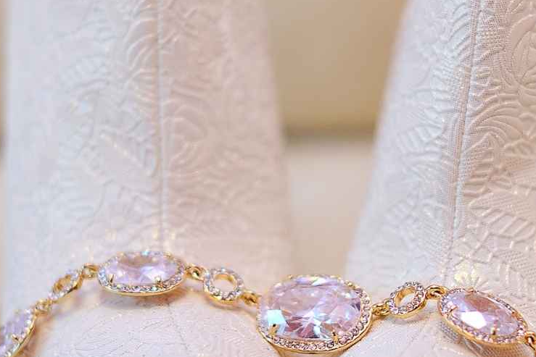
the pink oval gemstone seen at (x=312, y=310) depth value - 14.5 inches
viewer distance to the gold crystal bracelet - 14.4 inches
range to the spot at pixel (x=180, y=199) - 15.9 inches
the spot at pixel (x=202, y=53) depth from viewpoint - 16.3 inches
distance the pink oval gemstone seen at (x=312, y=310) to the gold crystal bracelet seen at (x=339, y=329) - 0.3 inches
